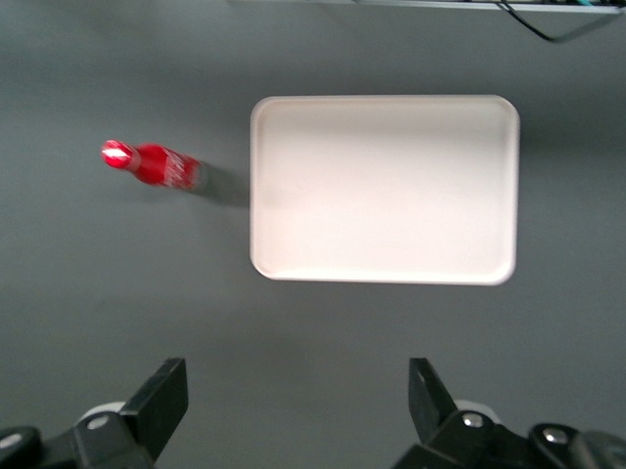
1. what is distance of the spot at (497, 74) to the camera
Depth: 0.538 m.
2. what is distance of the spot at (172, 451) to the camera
Depth: 0.588 m.
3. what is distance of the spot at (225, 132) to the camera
Depth: 0.571 m.
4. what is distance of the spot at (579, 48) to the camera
Depth: 0.528 m.
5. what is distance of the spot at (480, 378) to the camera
Depth: 0.548 m.
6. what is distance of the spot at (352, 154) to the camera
Depth: 0.556 m.
